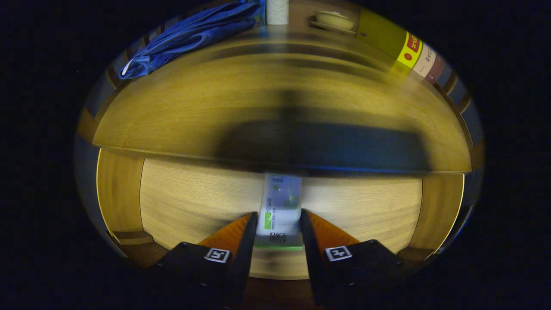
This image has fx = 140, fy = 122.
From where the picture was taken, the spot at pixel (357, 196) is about 15.8 centimetres away.
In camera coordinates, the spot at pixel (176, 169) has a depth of 16.9 centimetres.
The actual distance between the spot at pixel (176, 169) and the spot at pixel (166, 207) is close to 8.2 centimetres.
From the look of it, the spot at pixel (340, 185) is 16.0 centimetres from the camera.
